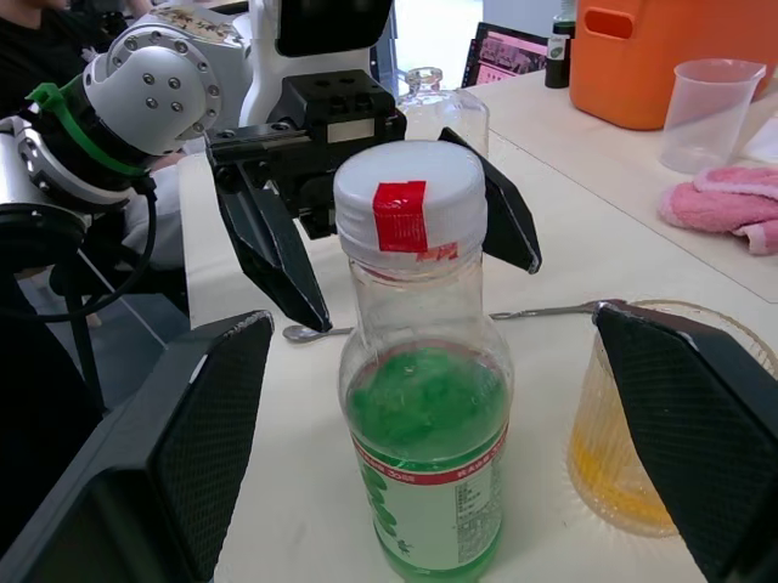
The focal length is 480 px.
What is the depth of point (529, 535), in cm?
23.7
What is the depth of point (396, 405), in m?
0.148
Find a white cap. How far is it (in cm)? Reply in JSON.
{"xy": [409, 197], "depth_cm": 10.3}
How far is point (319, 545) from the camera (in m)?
0.240
